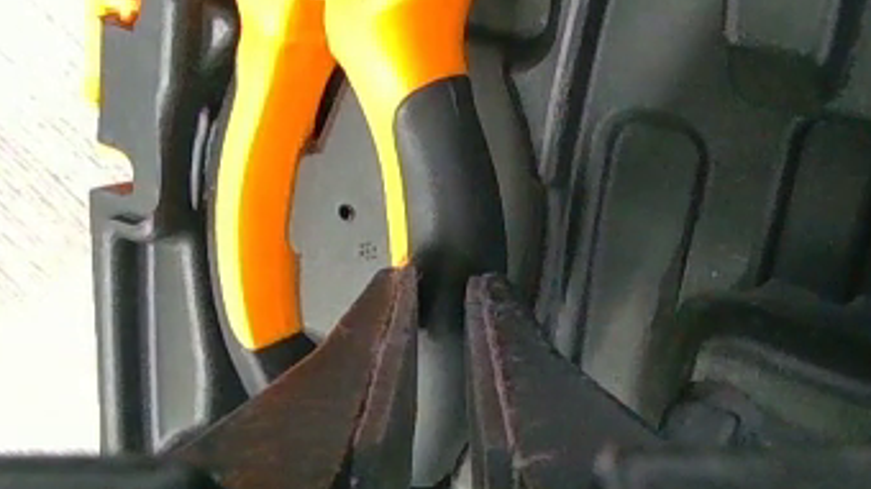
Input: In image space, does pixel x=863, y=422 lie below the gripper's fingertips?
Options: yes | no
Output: yes
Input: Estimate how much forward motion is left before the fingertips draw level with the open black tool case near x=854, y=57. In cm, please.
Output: 0.6 cm
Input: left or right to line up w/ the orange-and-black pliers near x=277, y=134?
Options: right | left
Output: left
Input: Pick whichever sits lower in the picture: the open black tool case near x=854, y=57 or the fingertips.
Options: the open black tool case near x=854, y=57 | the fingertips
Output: the fingertips
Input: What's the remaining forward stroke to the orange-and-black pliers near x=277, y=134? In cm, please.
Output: 2.9 cm
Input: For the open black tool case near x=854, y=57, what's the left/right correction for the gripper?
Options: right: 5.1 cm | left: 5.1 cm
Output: right: 5.1 cm
